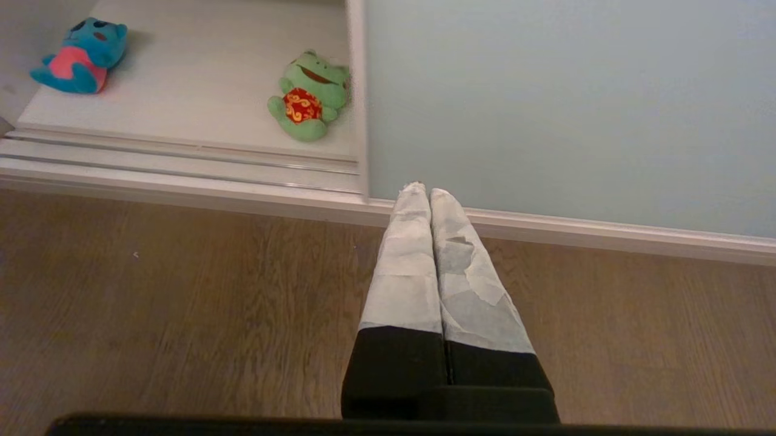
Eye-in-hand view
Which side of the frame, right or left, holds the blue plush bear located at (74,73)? left
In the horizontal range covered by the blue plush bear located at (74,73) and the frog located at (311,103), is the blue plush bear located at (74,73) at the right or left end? left
